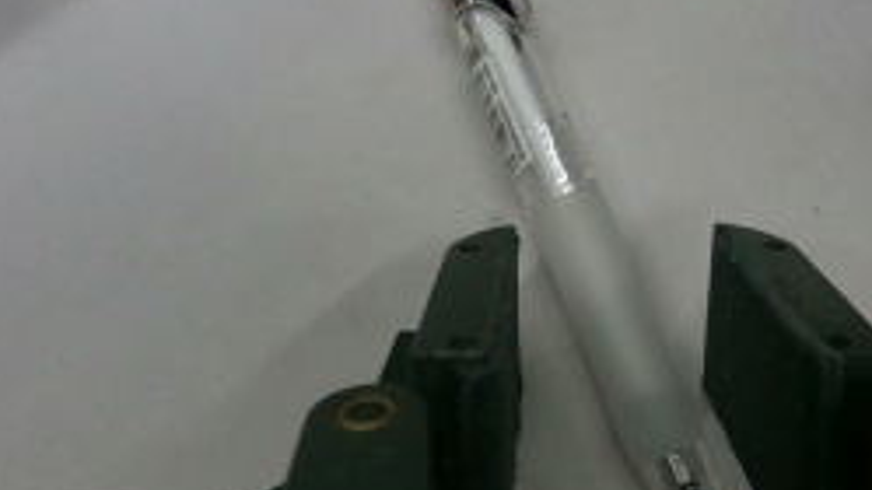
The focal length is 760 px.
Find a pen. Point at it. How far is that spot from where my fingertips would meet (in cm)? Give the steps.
Where the fingertips would meet: pixel (618, 285), depth ≈ 11.4 cm
Pen: pixel (548, 159), depth ≈ 11.6 cm
Forward = object depth - fingertip depth = 11.6 - 11.4 = 0.2 cm
Right of the fingertips ≈ -1.0 cm
Down from the fingertips ≈ -1.9 cm
Total distance = sqrt(forward^2 + right^2 + down^2) = sqrt(0.2^2 + (-1.0)^2 + (-1.9)^2) = 2.2 cm
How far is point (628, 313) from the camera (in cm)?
10.7
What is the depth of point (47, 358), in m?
0.11
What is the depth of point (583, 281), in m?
0.11
